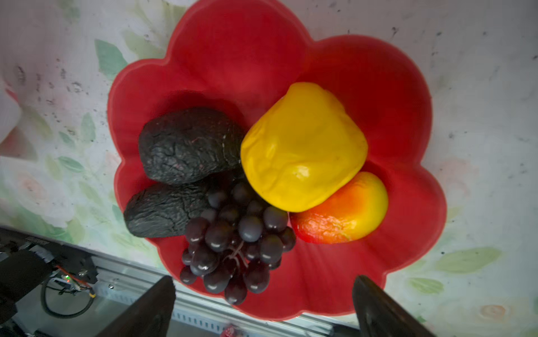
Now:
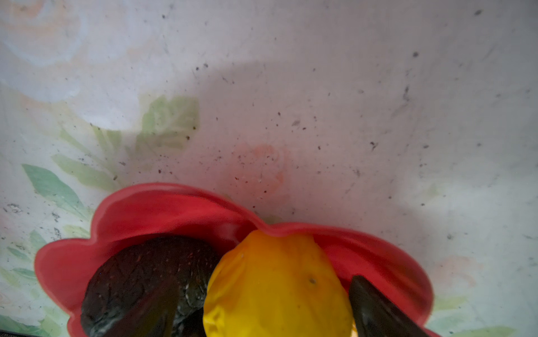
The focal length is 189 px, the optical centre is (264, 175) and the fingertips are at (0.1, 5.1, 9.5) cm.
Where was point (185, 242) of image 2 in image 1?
[223, 114]
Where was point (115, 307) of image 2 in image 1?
[170, 128]
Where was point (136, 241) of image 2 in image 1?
[184, 104]
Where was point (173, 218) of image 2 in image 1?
[218, 82]
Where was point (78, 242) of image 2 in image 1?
[154, 62]
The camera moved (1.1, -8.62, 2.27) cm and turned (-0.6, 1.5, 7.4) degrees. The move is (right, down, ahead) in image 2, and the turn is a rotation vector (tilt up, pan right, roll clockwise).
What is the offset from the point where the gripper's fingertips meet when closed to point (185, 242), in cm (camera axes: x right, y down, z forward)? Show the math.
Same point in image 1: (223, 114)
Lens distortion: small
Without the rotation = (223, 114) rotated by (0.6, -1.5, -7.4) degrees = (210, 118)
Shift in y = 118 − 242 = -124 px
Pixels from centre = 118 − 175 = -57 px
Depth = (focal length × move down − pixels from centre × move ahead) / shift = (189 × (-8.62) − (-57) × 2.27) / (-124) = (-1629.18 − (-129.39)) / (-124) = -1499.79 / (-124) = 12.1 cm
Right of the camera ≈ -5.0 cm
Down from the camera ≈ 4.0 cm
Offset = (right, down, depth) − fingertips = (-5.0, 4.0, 12.1) − (0.1, 5.1, 9.5) = (-5.1, -1.1, 2.6) cm
Between the fingers? no
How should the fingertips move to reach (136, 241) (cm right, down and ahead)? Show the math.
Same point in image 1: (184, 104)
Lens distortion: small
Without the rotation = (184, 104) rotated by (0.6, -1.5, -7.4) degrees = (169, 112)
Shift in y = 112 − 241 = -129 px
Pixels from centre = 112 − 175 = -63 px
Depth = (focal length × move down − pixels from centre × move ahead) / shift = (189 × (-8.62) − (-63) × 2.27) / (-129) = (-1629.18 − (-143.01)) / (-129) = -1486.17 / (-129) = 11.5 cm
Right of the camera ≈ -7.8 cm
Down from the camera ≈ 3.8 cm
Offset = (right, down, depth) − fingertips = (-7.8, 3.8, 11.5) − (0.1, 5.1, 9.5) = (-7.9, -1.3, 2.0) cm
Between the fingers? no
